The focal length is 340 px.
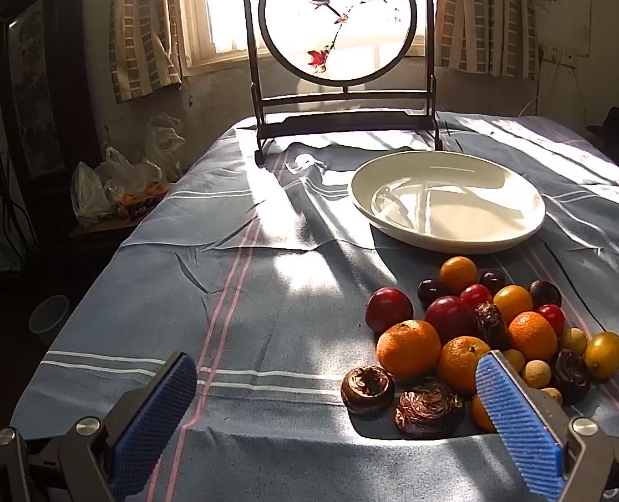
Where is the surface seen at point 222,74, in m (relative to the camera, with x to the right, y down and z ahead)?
(-0.370, -0.726, 1.242)

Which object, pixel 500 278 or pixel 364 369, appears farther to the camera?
pixel 500 278

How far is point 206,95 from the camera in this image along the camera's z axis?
1.291 m

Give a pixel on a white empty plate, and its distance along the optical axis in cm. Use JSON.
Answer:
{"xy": [448, 207], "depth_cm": 41.8}

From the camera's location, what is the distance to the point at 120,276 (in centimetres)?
36.3

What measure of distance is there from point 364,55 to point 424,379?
23.37 inches

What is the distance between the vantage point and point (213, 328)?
11.56 inches

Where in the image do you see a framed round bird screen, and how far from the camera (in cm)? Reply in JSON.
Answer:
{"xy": [340, 36], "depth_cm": 55.0}

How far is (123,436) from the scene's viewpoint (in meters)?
0.065

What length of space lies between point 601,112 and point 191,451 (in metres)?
1.847

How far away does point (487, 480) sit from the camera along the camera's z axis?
0.459ft

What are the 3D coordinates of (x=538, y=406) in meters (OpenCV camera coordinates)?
(0.059, 0.041, 0.067)

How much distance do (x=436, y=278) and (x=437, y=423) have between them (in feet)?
0.466

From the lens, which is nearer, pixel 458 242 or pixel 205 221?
pixel 458 242

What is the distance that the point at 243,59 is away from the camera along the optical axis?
1202 millimetres

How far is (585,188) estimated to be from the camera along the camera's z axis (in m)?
0.450

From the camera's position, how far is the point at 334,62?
1.901ft

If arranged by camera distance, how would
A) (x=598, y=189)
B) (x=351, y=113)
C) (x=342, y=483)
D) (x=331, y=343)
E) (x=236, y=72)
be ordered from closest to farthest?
(x=342, y=483) → (x=331, y=343) → (x=598, y=189) → (x=351, y=113) → (x=236, y=72)

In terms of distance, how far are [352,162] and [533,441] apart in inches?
22.06
